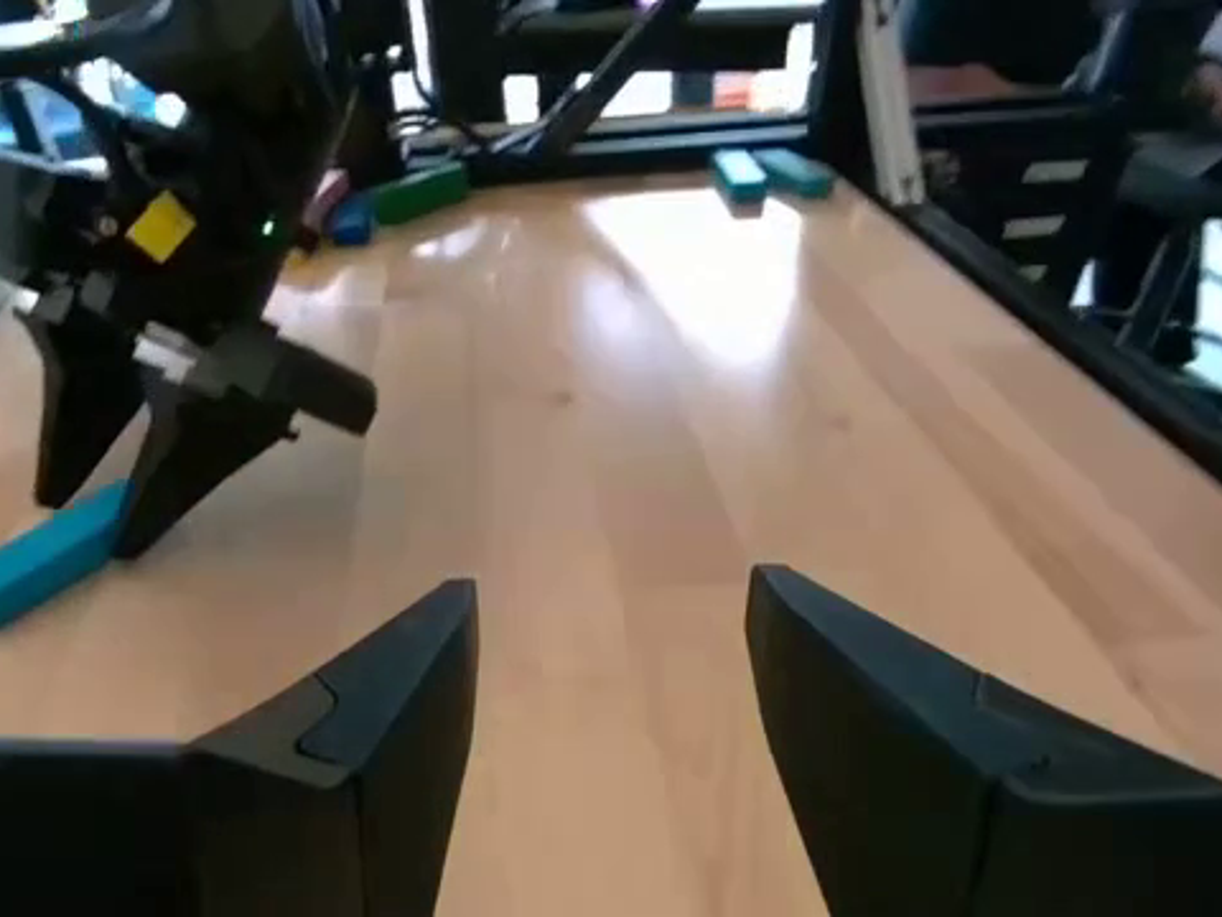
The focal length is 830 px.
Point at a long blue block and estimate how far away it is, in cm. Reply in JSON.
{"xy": [29, 571], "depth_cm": 29.0}
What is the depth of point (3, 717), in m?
0.257
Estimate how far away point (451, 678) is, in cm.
8.2
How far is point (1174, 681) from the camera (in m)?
0.241
